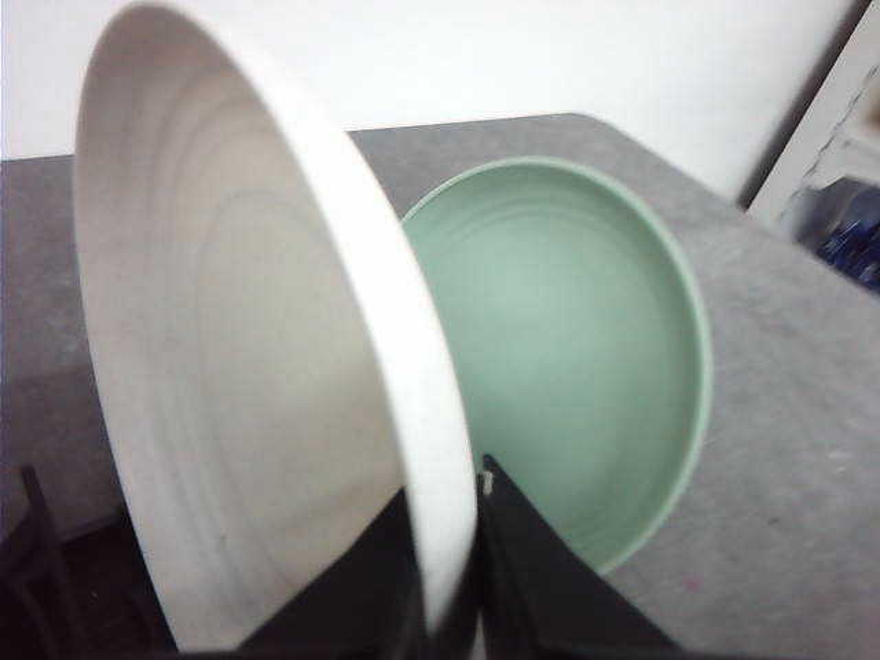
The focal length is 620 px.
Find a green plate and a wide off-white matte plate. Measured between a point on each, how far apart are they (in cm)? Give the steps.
Green plate: pixel (564, 288), depth ≈ 30.6 cm
Wide off-white matte plate: pixel (272, 367), depth ≈ 18.0 cm
Difference across the image ≈ 11.0 cm
Depth difference = 30.6 - 18.0 = 12.6 cm
Distance = √(difference across the image² + depth difference²) = √(11.0² + 12.6²) = 16.7 cm
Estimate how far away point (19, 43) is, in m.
0.454
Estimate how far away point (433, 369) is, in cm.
8.5
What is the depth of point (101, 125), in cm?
17.8
